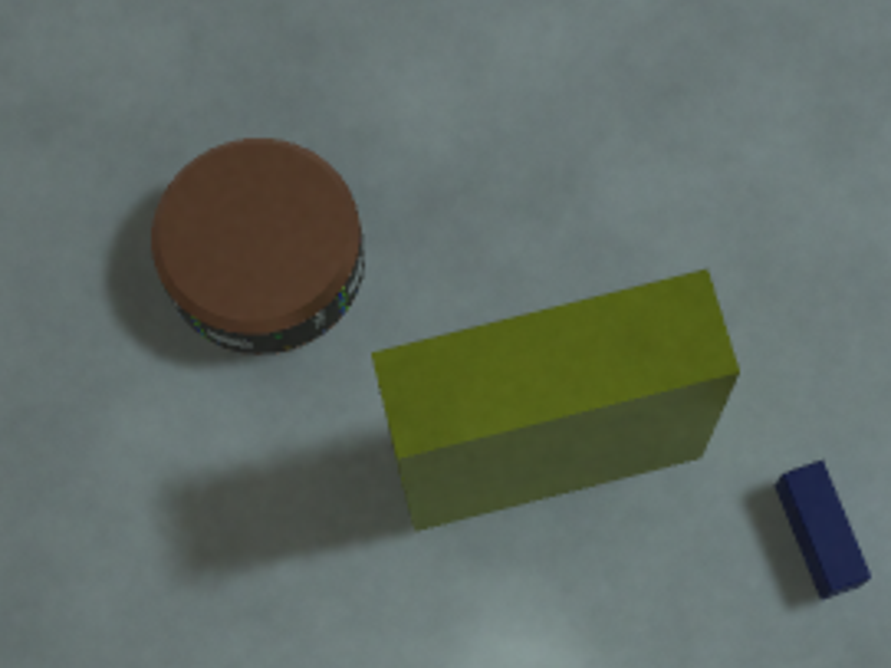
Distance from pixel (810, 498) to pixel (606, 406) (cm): 13
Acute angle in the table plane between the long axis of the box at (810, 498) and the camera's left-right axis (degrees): 71
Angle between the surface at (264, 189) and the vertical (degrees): 90
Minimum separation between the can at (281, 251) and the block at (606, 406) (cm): 5
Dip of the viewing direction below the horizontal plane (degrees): 71
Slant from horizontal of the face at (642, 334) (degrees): 0
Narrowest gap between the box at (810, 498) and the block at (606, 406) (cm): 3
